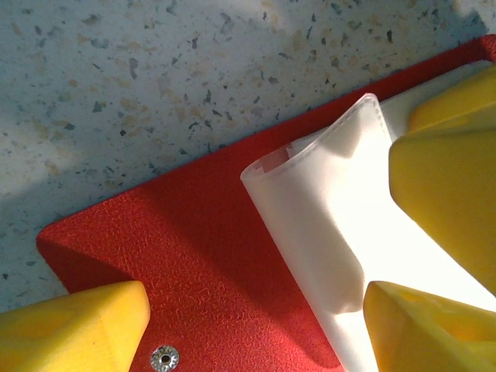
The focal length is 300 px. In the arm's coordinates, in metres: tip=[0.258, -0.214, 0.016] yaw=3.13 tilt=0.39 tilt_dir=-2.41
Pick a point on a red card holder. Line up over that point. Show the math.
Red card holder: at (187, 234)
Spot straight below the gripper: (246, 285)
Error right in the image ~ -0.018 m
Error up in the image ~ 0.020 m
Image right, in the arm's axes = (cos(yaw), sin(yaw)) = (cos(3.13), sin(3.13)) = (-1.000, 0.012)
Image up, in the arm's axes = (-sin(yaw), cos(yaw)) = (-0.012, -1.000)
Move = error right * image right + error up * image up = -0.018 * (-1.000, 0.012) + 0.020 * (-0.012, -1.000) = (0.018, -0.020) m
Goal = tip + move = (0.258, -0.214) + (0.018, -0.020) = (0.276, -0.234) m
Length of the move = sqrt(0.018**2 + (-0.020)**2) = 0.027 m
Lined up before the move (within 0.02 m)? 0.027 >= 0.02, so no
